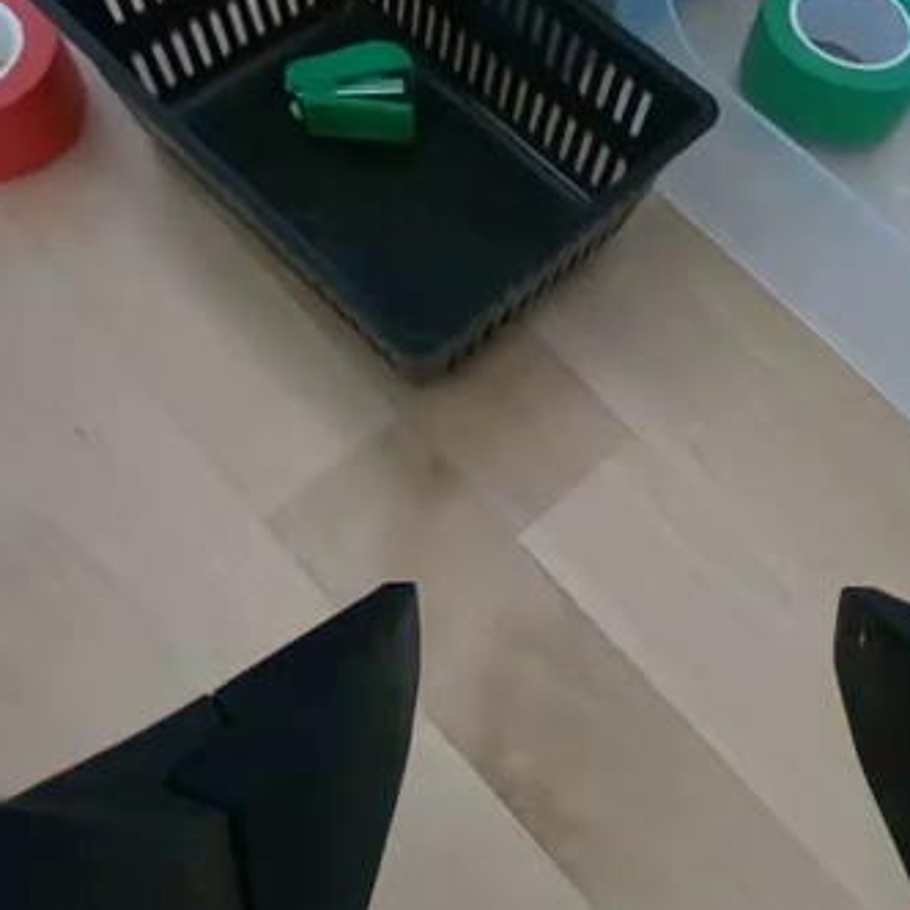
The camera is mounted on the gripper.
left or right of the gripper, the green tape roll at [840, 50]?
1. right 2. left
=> 1
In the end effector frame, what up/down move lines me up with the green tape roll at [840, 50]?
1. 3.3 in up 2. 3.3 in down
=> 1
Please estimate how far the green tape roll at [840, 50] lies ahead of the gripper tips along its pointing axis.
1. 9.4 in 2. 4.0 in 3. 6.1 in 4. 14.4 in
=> 1
